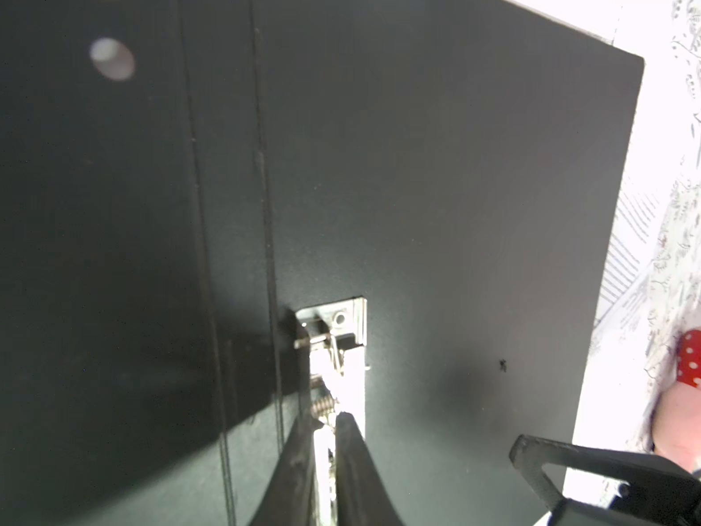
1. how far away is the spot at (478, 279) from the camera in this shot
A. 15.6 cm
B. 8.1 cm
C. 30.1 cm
A
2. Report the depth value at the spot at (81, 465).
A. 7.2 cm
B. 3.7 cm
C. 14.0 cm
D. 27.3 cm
A
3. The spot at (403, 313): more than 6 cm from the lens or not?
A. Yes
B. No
A
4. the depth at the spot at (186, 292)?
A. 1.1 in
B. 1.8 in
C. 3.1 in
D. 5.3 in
C
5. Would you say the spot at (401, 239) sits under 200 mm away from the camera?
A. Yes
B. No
A
